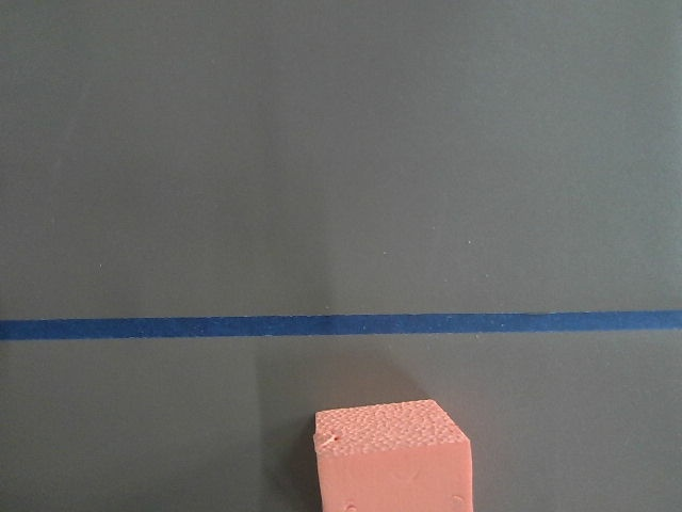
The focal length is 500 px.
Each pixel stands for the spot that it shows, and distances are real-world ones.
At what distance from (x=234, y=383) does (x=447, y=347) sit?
106mm

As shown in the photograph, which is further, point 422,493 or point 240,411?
point 240,411

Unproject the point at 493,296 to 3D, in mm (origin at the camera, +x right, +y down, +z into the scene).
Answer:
(77, 19, 251)

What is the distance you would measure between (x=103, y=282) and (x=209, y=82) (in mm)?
111

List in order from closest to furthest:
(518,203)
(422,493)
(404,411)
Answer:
(422,493), (404,411), (518,203)

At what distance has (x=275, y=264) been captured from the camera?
245 mm

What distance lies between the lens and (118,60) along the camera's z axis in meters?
0.24

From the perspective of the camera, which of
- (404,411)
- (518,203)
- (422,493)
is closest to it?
(422,493)

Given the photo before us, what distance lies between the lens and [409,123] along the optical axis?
0.25 metres

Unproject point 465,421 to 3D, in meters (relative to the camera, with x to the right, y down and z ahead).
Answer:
(0.062, 0.081, 0.248)

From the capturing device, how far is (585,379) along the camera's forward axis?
0.827 ft

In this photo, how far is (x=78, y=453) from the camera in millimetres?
237

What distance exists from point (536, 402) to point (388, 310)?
88mm

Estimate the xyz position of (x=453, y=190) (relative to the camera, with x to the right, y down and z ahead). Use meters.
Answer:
(0.057, -0.035, 0.251)

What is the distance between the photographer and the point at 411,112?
252mm

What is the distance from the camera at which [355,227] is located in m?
0.25

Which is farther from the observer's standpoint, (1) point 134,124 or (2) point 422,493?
(1) point 134,124

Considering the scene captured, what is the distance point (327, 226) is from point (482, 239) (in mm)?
79

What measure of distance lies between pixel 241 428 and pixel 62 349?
94 mm

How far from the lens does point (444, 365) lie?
0.25 meters

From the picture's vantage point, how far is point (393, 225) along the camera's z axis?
249mm

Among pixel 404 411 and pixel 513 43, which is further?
pixel 513 43

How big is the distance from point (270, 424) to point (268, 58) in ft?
0.59
